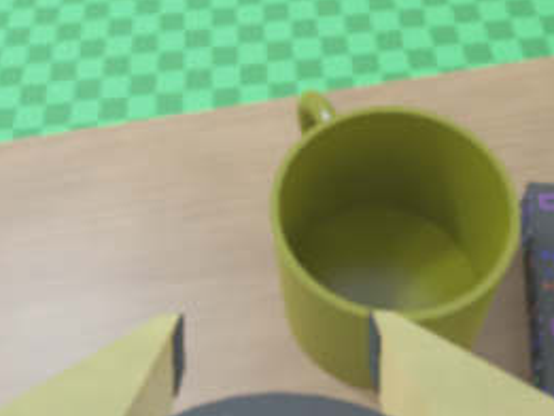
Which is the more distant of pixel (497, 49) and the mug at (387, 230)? Pixel (497, 49) is more distant.
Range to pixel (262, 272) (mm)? Around 346 millimetres.
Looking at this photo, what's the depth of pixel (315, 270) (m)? 0.340 metres, roughly.
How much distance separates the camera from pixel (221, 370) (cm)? 32.4 centimetres from the camera.
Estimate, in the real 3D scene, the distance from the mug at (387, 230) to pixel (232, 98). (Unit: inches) Roughly 4.6 inches.
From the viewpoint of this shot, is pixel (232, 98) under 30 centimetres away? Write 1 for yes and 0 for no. 0
